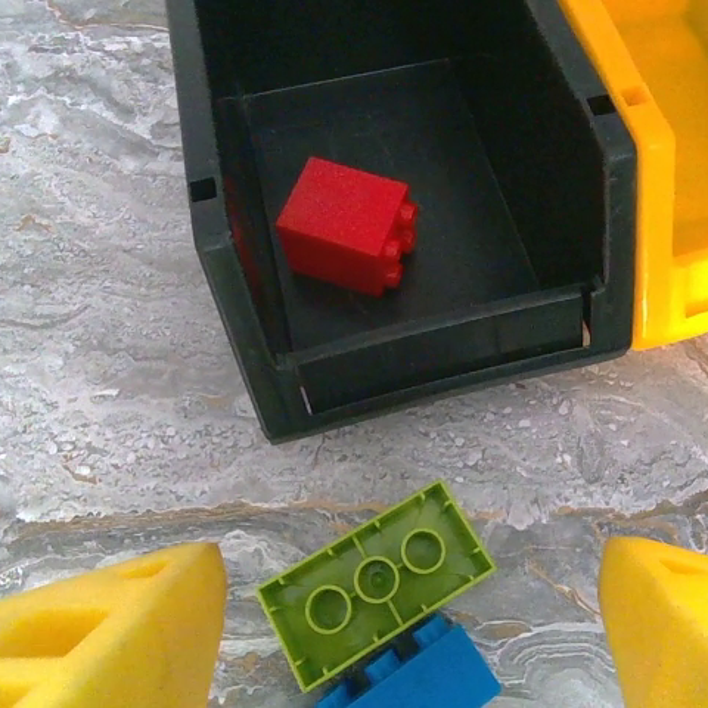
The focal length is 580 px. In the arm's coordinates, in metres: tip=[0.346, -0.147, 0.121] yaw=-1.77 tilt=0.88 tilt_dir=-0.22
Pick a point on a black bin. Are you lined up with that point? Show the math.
Black bin: pixel (474, 102)
Spot straight below the gripper: (402, 594)
Gap right in the picture ≈ 0.031 m
Gap up in the picture ≈ 0.199 m
Picture right, in the arm's axes = (cos(yaw), sin(yaw)) = (cos(-1.77), sin(-1.77)) = (-0.198, -0.980)
Picture up, in the arm's axes = (-sin(yaw), cos(yaw)) = (0.980, -0.198)
Move = gap right * picture right + gap up * picture up = 0.031 * (-0.198, -0.980) + 0.199 * (0.980, -0.198) = (0.189, -0.070) m
New position = tip + move = (0.346, -0.147) + (0.189, -0.070) = (0.535, -0.217) m
Distance to move = sqrt(0.189^2 + (-0.070)^2) = 0.202 m
Lined up (within 0.02 m)? 0.202 >= 0.02, so no
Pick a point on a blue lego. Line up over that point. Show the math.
Blue lego: pixel (447, 674)
Spot straight below the gripper: (402, 594)
Gap right in the picture ≈ 0.012 m
Gap up in the picture ≈ -0.020 m
Picture right, in the arm's axes = (cos(yaw), sin(yaw)) = (cos(-1.77), sin(-1.77)) = (-0.198, -0.980)
Picture up, in the arm's axes = (-sin(yaw), cos(yaw)) = (0.980, -0.198)
Move = gap right * picture right + gap up * picture up = 0.012 * (-0.198, -0.980) + (-0.020) * (0.980, -0.198) = (-0.022, -0.008) m
New position = tip + move = (0.346, -0.147) + (-0.022, -0.008) = (0.324, -0.155) m
Distance to move = sqrt((-0.022)^2 + (-0.008)^2) = 0.023 m
Lined up to begin with (within 0.02 m)? 0.023 >= 0.02, so no
